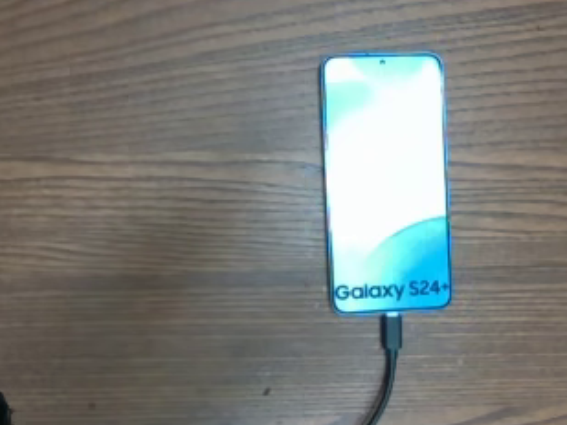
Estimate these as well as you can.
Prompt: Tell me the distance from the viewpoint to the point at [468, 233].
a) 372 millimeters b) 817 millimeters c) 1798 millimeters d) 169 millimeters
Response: a

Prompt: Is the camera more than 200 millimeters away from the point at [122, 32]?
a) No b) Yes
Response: b

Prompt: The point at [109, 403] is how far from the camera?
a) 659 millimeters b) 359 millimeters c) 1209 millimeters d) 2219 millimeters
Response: b

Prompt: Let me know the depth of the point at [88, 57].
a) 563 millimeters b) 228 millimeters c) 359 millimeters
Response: c

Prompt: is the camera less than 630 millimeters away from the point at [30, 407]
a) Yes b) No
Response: a

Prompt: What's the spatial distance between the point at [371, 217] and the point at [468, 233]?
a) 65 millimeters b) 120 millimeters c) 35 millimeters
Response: a

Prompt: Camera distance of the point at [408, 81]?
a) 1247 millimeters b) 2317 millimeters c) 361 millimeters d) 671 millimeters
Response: c

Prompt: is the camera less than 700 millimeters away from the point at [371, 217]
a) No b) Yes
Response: b

